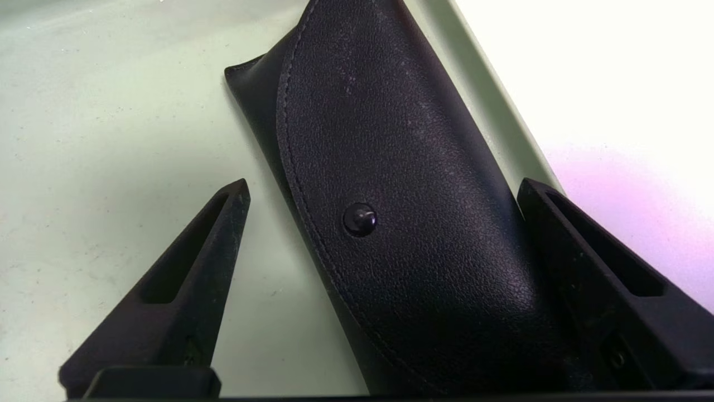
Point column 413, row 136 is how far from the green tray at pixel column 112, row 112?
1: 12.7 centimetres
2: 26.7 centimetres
1
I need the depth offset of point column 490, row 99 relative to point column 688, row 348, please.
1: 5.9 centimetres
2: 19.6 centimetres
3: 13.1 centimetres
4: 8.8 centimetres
4
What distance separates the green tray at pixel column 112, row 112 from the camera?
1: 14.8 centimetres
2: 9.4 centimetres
1
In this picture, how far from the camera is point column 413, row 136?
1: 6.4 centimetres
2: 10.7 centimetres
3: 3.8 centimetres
2
